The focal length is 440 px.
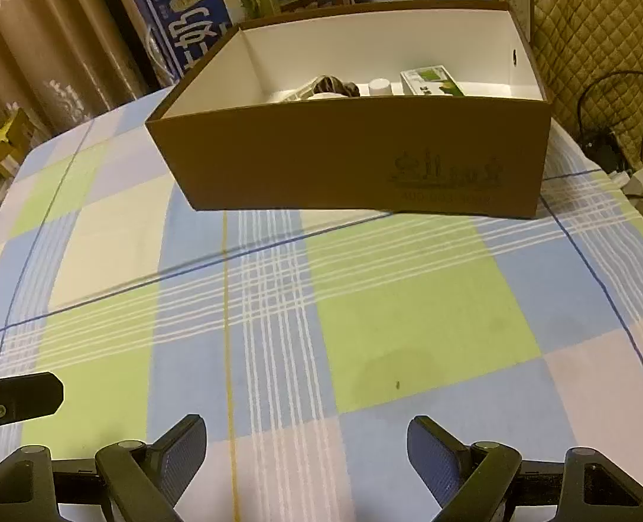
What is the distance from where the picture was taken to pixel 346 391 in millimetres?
293

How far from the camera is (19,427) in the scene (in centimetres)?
32.6

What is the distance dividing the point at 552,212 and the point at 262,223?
0.273 metres

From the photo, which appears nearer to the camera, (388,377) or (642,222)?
(388,377)

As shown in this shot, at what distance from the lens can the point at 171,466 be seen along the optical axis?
9.4cm

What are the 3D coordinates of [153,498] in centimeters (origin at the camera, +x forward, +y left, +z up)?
(6.6, 3.0, -4.2)

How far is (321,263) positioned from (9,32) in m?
1.711

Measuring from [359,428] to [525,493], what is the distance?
0.207m

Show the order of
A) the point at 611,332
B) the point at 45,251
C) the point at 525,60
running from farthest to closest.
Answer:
the point at 45,251 > the point at 525,60 > the point at 611,332

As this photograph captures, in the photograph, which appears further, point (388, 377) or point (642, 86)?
point (642, 86)

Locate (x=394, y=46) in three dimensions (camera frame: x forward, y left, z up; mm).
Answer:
(506, -92, 271)

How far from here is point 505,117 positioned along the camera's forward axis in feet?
0.954

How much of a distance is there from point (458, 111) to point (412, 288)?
14.1cm

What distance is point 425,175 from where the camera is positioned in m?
0.355

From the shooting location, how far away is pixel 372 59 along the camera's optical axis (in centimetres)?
52.7

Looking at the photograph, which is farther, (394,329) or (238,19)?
(238,19)

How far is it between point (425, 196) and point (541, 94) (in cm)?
13.5

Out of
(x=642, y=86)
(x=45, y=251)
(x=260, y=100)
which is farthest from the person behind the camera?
(x=642, y=86)

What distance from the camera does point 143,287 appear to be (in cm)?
40.9

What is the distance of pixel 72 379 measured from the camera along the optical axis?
35.2cm

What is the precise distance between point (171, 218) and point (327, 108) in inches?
9.02

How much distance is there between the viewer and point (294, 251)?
0.393 meters

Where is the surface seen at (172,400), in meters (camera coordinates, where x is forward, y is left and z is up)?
(0.317, 0.116, -0.106)
